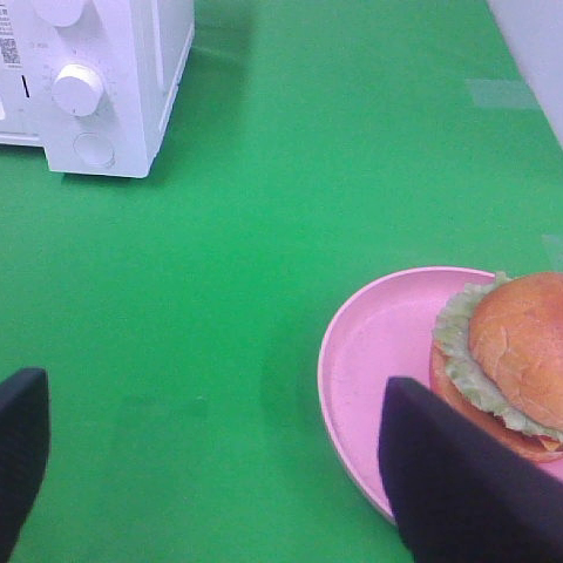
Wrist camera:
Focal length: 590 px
**By how much should the gripper move forward to bring its tips level with the round pink plate @ (373, 353)? (in m) Answer in a sentence.**
The axial distance from the jaws to the round pink plate @ (373, 353) is 0.265 m.

**How far forward, along the gripper's axis, is the burger @ (531, 358) from the tips of the jaws? (in m) Answer in a sentence.**
The fingertips would come level with the burger @ (531, 358) after a forward move of 0.183 m.

**Gripper needs to go left or right to reach the burger @ (531, 358)? Answer in a sentence.**
With respect to the fingers, the burger @ (531, 358) is located on the right.

**lateral delta fingertips to the round pink plate @ (373, 353)
(in m) Answer in a sentence.**
Measured sideways from the fingers, the position of the round pink plate @ (373, 353) is 0.115 m right.

